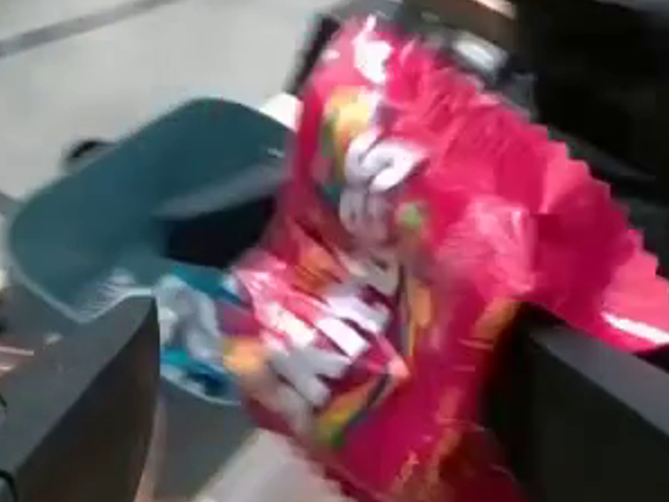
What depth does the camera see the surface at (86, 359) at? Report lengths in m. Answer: 0.080 meters.
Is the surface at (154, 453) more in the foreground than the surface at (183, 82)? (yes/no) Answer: Yes.
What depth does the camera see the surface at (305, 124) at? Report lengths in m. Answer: 0.116 meters.
